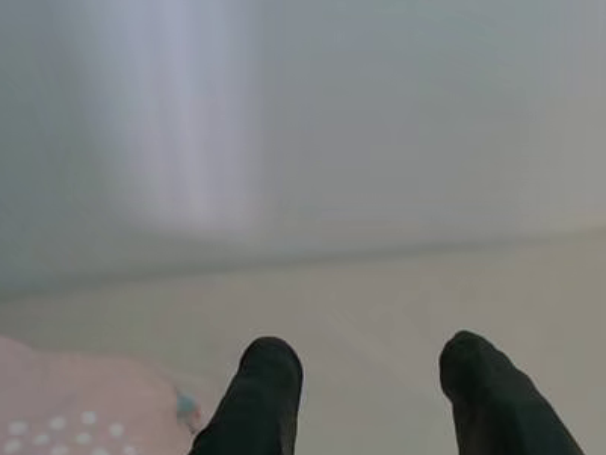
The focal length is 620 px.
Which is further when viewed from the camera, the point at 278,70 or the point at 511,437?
the point at 278,70

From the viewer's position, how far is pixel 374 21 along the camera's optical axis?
83.1cm

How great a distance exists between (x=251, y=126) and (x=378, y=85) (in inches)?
7.25

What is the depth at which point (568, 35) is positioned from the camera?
2.872 feet

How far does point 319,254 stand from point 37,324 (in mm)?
412

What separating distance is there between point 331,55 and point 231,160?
0.198 meters

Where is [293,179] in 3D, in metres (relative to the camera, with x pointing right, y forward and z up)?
(-0.014, 0.903, 0.068)

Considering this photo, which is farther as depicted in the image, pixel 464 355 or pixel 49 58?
pixel 49 58

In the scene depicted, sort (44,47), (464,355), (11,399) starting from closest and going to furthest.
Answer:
1. (464,355)
2. (11,399)
3. (44,47)

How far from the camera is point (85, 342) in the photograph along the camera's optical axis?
790mm

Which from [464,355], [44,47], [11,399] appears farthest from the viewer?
[44,47]

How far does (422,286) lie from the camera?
899mm

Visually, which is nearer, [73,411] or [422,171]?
[73,411]

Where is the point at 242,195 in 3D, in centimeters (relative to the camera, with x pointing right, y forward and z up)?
(-8.8, 90.1, 4.4)

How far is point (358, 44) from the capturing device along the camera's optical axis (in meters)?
0.840

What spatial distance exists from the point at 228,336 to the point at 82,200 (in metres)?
0.280

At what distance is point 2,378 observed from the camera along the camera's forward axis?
52.7cm

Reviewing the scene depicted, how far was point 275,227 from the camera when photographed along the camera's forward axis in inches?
36.61

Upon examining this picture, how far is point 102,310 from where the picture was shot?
0.850 metres

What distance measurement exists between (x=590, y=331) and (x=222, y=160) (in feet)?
1.802

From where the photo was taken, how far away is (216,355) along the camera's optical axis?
76.6cm

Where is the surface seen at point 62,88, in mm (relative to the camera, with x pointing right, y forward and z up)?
(-305, 808, 175)

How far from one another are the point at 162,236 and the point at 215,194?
0.328 ft
